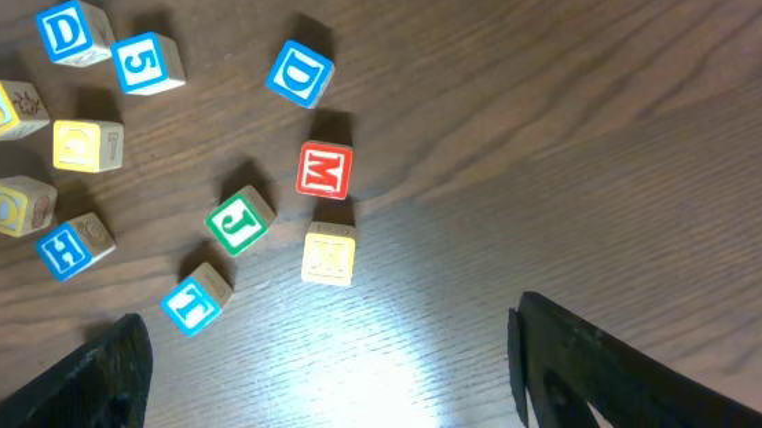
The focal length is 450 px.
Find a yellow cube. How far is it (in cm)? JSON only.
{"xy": [90, 141], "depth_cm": 27.5}
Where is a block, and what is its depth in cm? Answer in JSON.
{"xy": [193, 304], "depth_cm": 28.3}
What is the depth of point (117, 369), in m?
0.079
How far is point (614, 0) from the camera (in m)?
0.268
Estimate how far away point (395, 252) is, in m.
0.299
